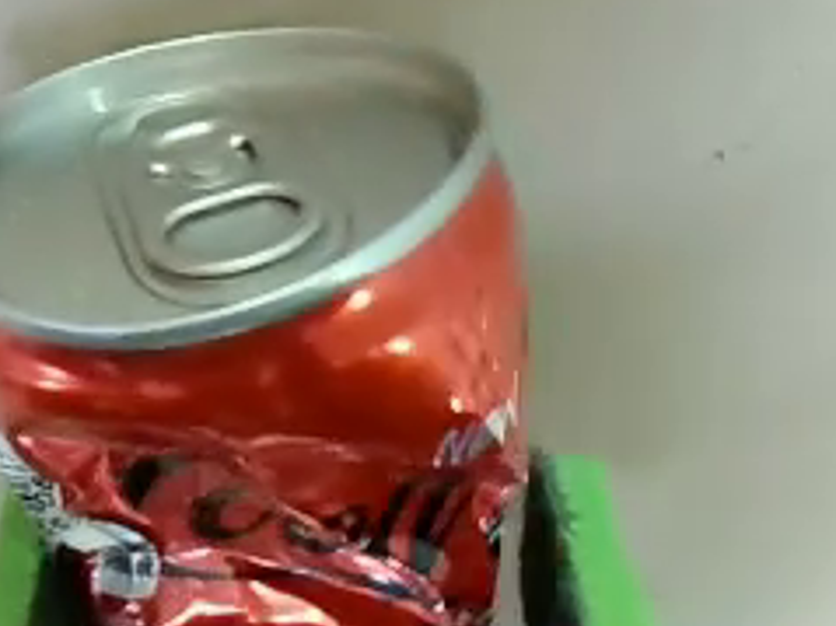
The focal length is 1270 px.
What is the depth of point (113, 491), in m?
0.109
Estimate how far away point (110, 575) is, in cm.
11.5
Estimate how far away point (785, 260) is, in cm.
15.6
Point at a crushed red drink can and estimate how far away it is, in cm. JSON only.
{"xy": [225, 288], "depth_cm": 10.3}
